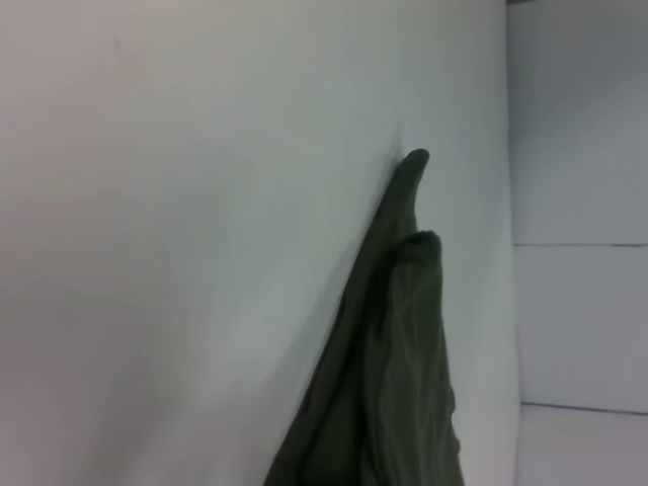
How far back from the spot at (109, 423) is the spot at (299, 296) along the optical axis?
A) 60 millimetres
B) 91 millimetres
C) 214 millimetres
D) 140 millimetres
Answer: B
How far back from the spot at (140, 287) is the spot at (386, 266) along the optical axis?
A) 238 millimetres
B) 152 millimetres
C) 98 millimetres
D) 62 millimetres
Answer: B
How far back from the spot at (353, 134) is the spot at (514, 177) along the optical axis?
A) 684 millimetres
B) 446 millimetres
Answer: A
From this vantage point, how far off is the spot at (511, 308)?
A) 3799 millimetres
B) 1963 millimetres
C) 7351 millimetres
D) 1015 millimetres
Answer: D
